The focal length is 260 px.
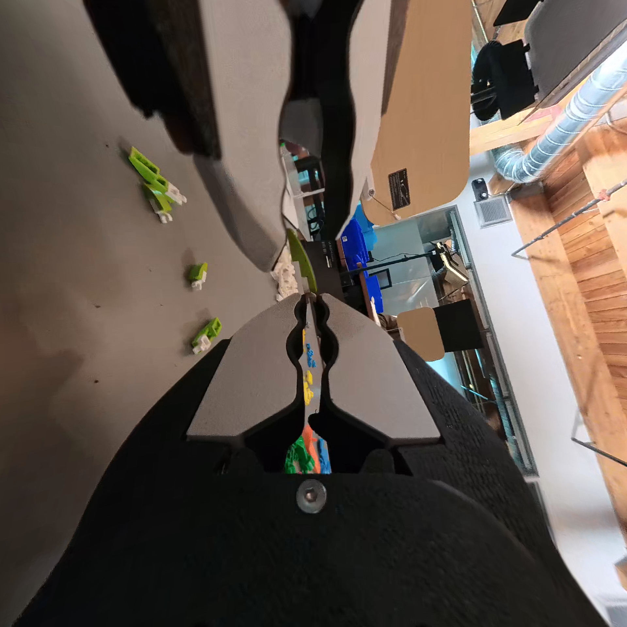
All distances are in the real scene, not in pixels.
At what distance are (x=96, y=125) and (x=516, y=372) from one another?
4.37m

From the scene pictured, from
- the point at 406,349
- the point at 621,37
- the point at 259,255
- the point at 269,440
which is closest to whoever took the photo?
the point at 269,440

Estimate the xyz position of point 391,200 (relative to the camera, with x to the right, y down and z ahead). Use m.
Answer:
(0.158, -0.229, 0.532)

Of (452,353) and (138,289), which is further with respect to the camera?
(452,353)

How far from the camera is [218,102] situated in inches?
2.66

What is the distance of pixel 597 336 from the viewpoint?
3175 mm

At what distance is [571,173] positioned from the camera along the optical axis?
301.4cm

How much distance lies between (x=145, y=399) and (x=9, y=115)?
120 millimetres

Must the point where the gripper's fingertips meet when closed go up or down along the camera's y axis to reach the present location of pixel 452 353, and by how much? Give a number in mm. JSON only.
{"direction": "down", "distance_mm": 586}

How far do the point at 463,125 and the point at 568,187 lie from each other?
3.93m

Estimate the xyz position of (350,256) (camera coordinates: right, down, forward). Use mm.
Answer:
(276, -424, 1959)

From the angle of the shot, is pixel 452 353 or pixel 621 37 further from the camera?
pixel 452 353

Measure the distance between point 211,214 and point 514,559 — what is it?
0.819 ft

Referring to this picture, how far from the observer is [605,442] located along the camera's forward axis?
3054 mm

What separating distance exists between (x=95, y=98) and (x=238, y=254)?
13.9cm

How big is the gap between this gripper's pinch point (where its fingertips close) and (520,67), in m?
0.93

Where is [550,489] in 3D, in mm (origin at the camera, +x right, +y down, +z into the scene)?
(2878, 2140, 3196)

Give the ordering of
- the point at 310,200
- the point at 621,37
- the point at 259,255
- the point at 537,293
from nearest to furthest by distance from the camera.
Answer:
the point at 259,255, the point at 621,37, the point at 310,200, the point at 537,293

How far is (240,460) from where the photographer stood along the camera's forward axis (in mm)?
59

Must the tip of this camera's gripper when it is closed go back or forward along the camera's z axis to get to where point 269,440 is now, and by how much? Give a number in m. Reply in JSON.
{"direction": "back", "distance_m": 0.076}

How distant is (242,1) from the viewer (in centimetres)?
6.1

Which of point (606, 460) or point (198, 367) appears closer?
point (198, 367)

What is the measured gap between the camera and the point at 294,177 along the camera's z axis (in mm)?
716

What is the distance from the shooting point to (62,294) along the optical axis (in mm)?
99

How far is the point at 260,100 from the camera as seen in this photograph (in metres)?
0.07

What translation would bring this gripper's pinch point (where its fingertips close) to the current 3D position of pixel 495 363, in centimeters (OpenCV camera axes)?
(248.7, 68.8, 344.8)

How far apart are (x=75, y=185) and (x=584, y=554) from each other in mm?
5217
